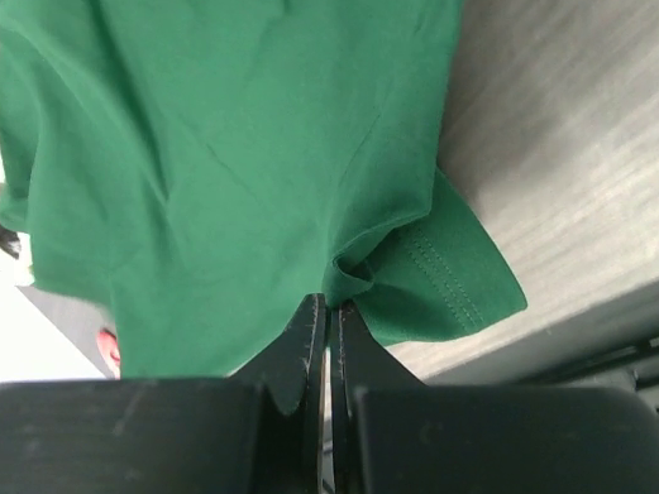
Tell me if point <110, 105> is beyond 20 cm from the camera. Yes
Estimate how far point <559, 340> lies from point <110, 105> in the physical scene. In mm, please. Around 317 mm, point to point.
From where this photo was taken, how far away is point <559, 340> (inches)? 11.2 in, roughly.
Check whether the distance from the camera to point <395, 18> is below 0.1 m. No
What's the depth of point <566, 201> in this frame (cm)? Point <566, 201> sits about 23.0 cm away.
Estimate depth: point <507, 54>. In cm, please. The camera is 20.7 cm from point <507, 54>.
